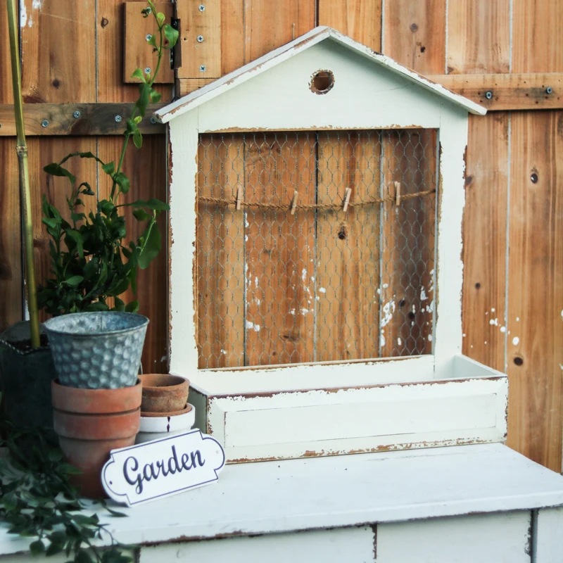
Which has the lower depth value, the galvanized metal bucket or the house-shaped white frame?

The galvanized metal bucket.

Determine the distance from the house-shaped white frame at pixel x=331, y=386 to the twine string at pixel x=312, y=206. Give it in cm.

Approx. 35 cm.

Out of the twine string and the small terracotta pot at pixel x=95, y=428, which is closer in?

The small terracotta pot.

What's the distance to the spot at pixel x=360, y=355 from the camera position (cm)?

Approx. 227 cm.

Give me the range from the camera to the spot at pixel x=419, y=58. Give it in cm.

Approx. 222 cm.

Work out which of the spot at pixel x=84, y=395 and the spot at pixel x=489, y=9 is closer to the camera.

The spot at pixel x=84, y=395.

